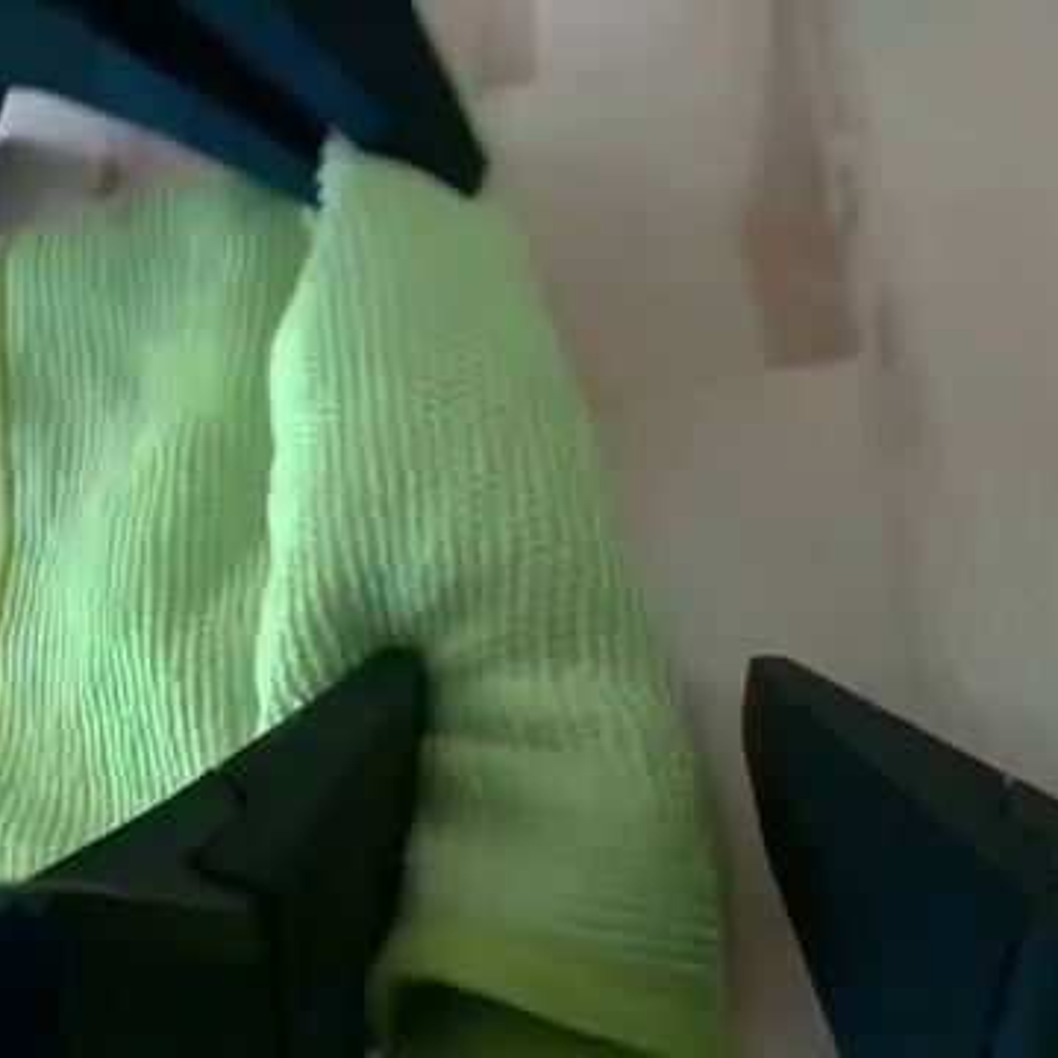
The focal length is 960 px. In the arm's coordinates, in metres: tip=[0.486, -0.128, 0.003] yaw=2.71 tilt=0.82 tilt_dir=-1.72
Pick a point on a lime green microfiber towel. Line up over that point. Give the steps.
Lime green microfiber towel: at (301, 489)
Going straight down, the gripper lands at: (601, 704)
Offset right in the picture ≈ -0.032 m
Offset up in the picture ≈ 0.024 m
Picture right, in the arm's axes = (cos(yaw), sin(yaw)) = (cos(2.71), sin(2.71)) = (-0.908, 0.418)
Picture up, in the arm's axes = (-sin(yaw), cos(yaw)) = (-0.418, -0.908)
Move = offset right × picture right + offset up × picture up = -0.032 × (-0.908, 0.418) + 0.024 × (-0.418, -0.908) = (0.019, -0.035) m
Goal = tip + move = (0.486, -0.128) + (0.019, -0.035) = (0.505, -0.163) m
Distance to move = √(0.019² + (-0.035)²) = 0.040 m
Lined up to begin with (within 0.02 m)? 0.040 ≥ 0.02, so no
